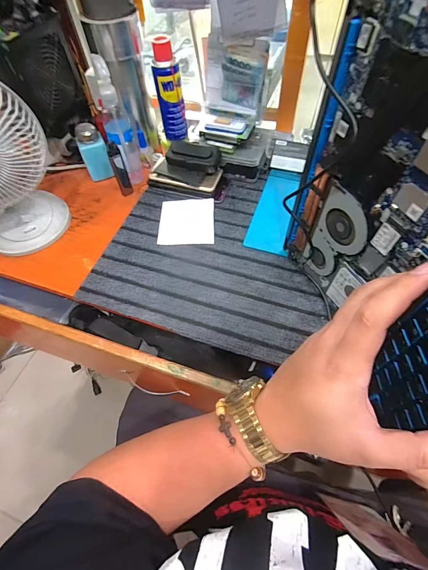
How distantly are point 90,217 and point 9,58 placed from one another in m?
0.27

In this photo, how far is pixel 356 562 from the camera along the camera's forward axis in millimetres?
296

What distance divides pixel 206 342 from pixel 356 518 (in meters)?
0.32

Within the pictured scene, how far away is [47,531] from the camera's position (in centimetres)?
24.4

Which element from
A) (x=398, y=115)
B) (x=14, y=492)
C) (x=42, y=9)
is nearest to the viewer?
(x=398, y=115)

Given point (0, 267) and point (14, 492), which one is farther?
point (14, 492)

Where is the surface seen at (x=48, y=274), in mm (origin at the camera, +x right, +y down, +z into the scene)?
(-286, -19, 512)

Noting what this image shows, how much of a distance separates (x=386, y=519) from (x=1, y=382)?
4.476ft

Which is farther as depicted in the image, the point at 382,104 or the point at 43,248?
the point at 43,248

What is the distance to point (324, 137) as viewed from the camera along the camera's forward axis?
0.32 meters

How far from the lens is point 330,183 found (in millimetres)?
335

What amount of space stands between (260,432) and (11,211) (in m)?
0.57

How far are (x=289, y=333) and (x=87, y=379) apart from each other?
3.243ft

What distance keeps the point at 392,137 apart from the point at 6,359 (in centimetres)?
148.9

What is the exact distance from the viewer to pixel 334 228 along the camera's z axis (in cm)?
36.4

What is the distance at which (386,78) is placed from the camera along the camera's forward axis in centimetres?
23.3

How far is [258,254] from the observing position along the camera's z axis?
1.696ft

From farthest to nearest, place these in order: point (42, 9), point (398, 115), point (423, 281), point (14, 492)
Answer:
point (14, 492) > point (42, 9) > point (398, 115) > point (423, 281)

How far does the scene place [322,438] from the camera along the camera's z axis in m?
0.22

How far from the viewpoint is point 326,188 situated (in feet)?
1.13

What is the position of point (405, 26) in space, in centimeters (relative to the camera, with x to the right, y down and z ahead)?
(13.5, -18.3, 20.9)

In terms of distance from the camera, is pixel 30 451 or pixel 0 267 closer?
pixel 0 267

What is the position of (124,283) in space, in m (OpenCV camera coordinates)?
(-0.150, -0.002, 0.493)
